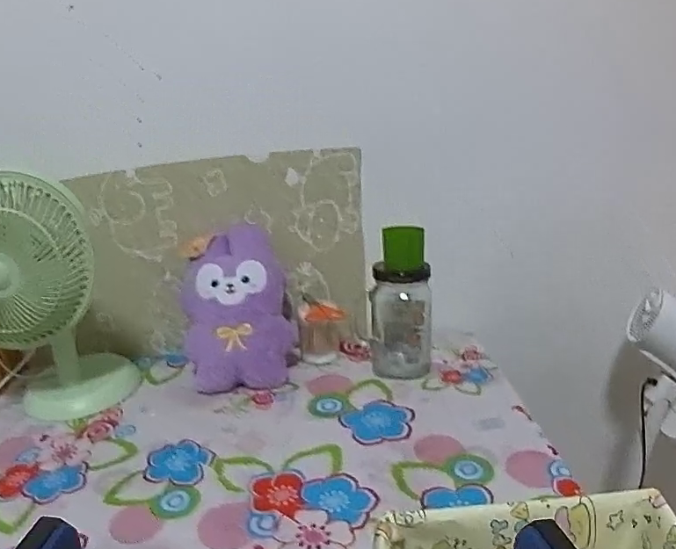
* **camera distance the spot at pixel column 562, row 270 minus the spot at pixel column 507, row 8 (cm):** 11
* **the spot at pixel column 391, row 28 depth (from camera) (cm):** 71
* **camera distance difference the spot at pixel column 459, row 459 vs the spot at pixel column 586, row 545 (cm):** 21
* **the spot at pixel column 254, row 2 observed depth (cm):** 68
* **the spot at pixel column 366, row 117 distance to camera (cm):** 74
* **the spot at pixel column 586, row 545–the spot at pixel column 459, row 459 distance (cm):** 22
